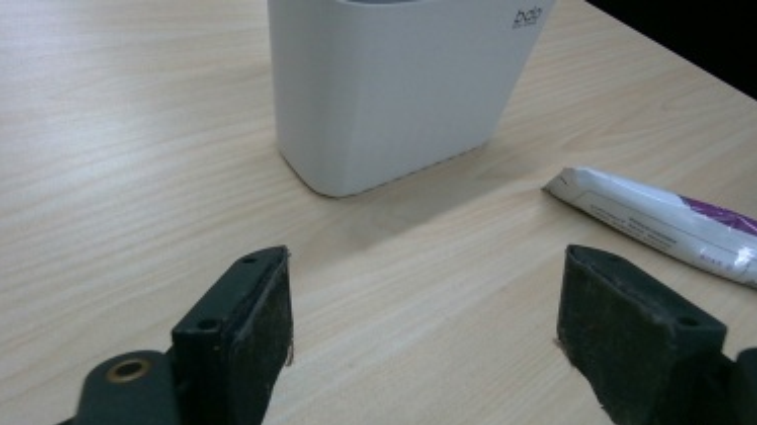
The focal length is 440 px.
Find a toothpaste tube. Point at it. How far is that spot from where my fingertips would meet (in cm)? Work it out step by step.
Where the fingertips would meet: pixel (430, 272), depth ≈ 11.4 cm
Toothpaste tube: pixel (709, 237), depth ≈ 25.3 cm
Forward = object depth - fingertip depth = 25.3 - 11.4 = 13.9 cm
Right of the fingertips ≈ 17.4 cm
Down from the fingertips ≈ -1.1 cm
Total distance = √(forward² + right² + down²) = √(13.9² + 17.4² + (-1.1)²) = 22.3 cm
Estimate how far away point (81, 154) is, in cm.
23.8
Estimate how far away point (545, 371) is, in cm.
20.7
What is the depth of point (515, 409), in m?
0.192
